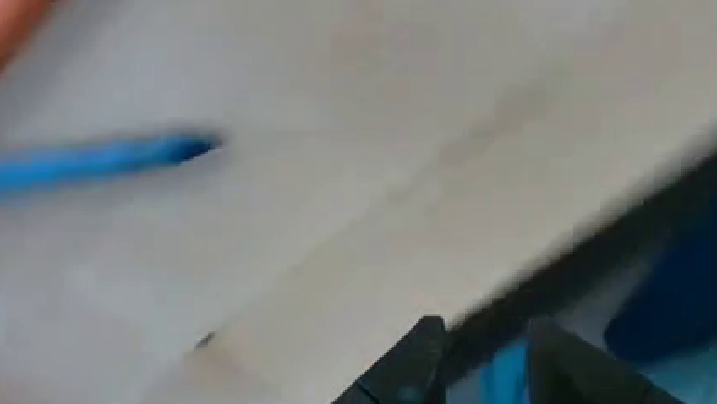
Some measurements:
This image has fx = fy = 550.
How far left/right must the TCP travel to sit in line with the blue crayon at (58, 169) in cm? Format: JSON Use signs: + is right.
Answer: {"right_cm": -11.4}
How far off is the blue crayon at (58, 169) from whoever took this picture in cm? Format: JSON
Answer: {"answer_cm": 14.7}
